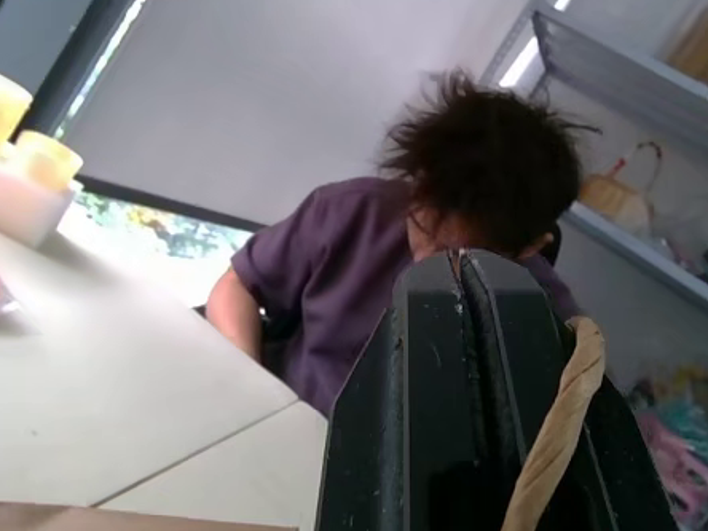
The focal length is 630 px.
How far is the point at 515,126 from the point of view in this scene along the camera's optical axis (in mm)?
727

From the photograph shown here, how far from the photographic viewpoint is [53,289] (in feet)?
1.88

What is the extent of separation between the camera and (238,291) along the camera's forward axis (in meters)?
0.98

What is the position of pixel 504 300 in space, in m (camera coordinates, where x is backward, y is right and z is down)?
(-0.073, 0.018, 0.004)

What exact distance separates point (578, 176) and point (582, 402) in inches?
29.89

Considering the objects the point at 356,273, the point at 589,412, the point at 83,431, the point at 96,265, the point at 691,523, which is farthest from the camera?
the point at 691,523

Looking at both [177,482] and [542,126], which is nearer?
[177,482]

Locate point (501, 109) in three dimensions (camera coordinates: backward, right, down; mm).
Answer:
(-731, 175, -187)

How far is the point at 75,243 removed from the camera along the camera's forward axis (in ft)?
2.26

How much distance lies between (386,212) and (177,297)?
0.32 meters

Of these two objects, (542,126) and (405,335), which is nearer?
(405,335)

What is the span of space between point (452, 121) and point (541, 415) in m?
0.71

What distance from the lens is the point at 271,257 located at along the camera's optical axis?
98.6cm

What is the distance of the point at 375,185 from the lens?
93.2 cm

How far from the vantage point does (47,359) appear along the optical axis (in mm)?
473

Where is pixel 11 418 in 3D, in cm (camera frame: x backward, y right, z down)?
(-40.0, -20.9, 9.4)

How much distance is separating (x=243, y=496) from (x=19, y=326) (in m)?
0.21

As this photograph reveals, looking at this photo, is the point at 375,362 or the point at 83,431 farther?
the point at 83,431

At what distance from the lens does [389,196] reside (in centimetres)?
91.3

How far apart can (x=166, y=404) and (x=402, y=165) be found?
15.97 inches

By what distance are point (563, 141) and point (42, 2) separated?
78.0 cm

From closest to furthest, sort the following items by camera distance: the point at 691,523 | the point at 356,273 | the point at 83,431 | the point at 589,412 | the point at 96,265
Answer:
the point at 589,412
the point at 83,431
the point at 96,265
the point at 356,273
the point at 691,523

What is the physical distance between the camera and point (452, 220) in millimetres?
741
